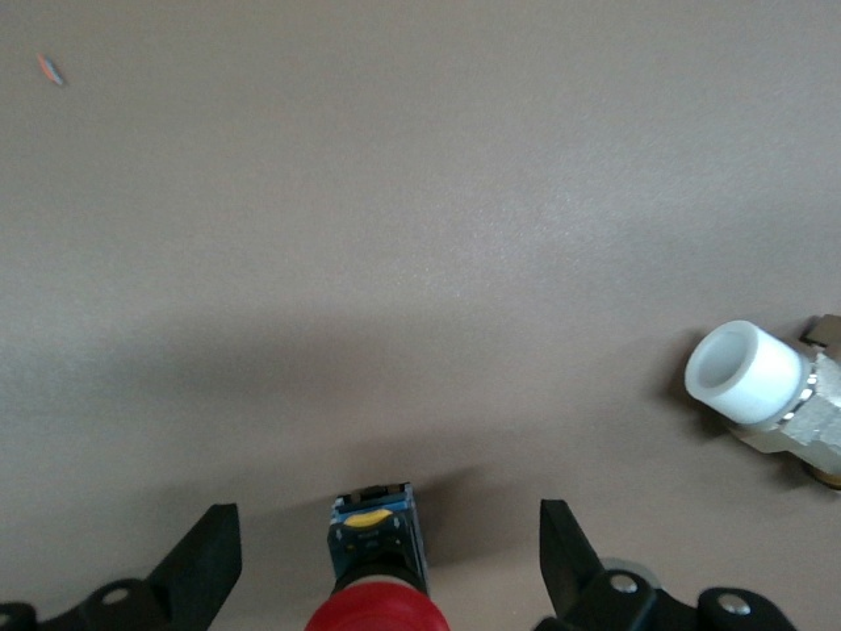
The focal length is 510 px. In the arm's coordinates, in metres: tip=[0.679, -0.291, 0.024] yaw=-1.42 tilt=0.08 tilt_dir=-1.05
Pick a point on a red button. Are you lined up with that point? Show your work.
Red button: pixel (383, 611)
Spot straight below the gripper: (392, 490)
Offset right in the image ≈ -0.004 m
Offset up in the image ≈ -0.012 m
Image right, in the arm's axes = (cos(yaw), sin(yaw)) = (cos(-1.42), sin(-1.42)) = (0.150, -0.989)
Image up, in the arm's axes = (-sin(yaw), cos(yaw)) = (0.989, 0.150)
Move = offset right × image right + offset up × image up = -0.004 × (0.150, -0.989) + (-0.012) × (0.989, 0.150) = (-0.012, 0.002) m
New position = tip + move = (0.679, -0.291) + (-0.012, 0.002) = (0.667, -0.289) m
Length of the move = √((-0.012)² + 0.002²) = 0.012 m
Lined up (within 0.02 m)? 0.012 < 0.02, so yes
